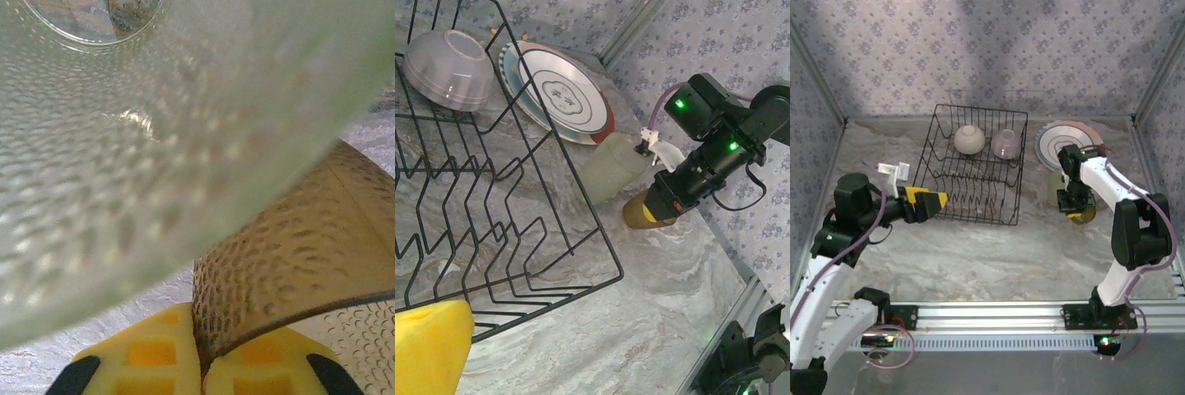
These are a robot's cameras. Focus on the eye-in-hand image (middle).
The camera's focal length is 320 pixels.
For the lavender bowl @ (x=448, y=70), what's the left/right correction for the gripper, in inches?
left: 9.1in

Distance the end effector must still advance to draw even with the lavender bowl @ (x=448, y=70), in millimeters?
approximately 358mm

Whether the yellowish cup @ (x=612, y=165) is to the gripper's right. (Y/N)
N

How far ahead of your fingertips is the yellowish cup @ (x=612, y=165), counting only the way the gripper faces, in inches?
approximately 15.0in

